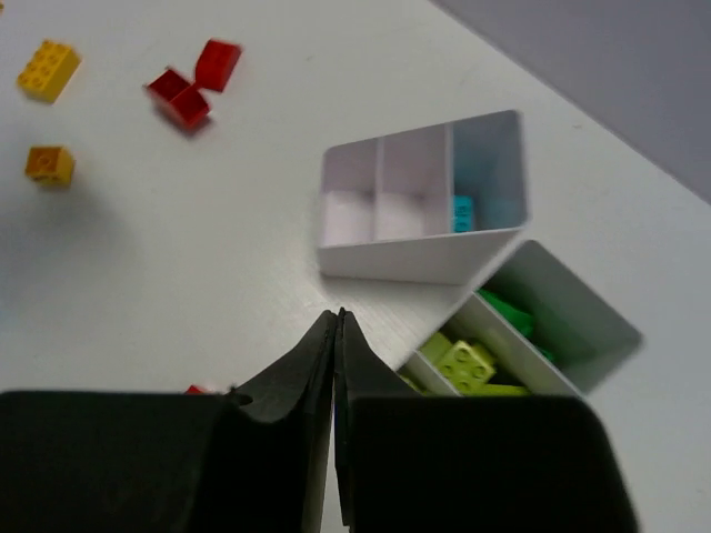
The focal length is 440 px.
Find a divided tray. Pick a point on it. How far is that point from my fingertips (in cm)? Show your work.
Where the fingertips would meet: pixel (337, 321), depth ≈ 14.9 cm
Divided tray: pixel (378, 261), depth ≈ 35.6 cm
Forward = object depth − fingertip depth = 35.6 − 14.9 = 20.7 cm
Right of the fingertips ≈ 2.5 cm
Down from the fingertips ≈ -2.6 cm
Distance = √(forward² + right² + down²) = √(20.7² + 2.5² + (-2.6)²) = 21.0 cm
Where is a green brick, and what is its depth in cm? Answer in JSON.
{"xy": [506, 311], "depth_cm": 30.9}
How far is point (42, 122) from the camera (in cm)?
45.4
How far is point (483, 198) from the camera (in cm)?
38.1
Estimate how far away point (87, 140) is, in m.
0.448
